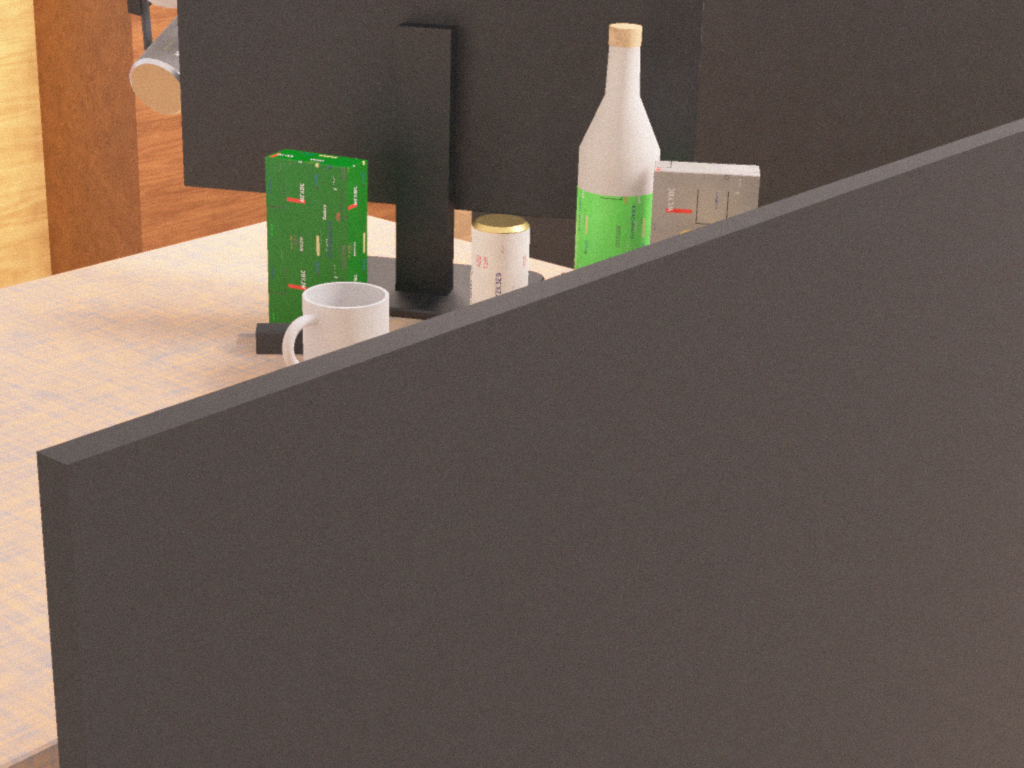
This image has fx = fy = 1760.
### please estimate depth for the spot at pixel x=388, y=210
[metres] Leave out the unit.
3.99

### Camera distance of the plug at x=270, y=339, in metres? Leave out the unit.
1.64

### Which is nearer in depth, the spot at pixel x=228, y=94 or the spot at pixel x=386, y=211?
spot at pixel x=228, y=94

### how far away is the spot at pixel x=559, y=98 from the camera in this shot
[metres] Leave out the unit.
1.73

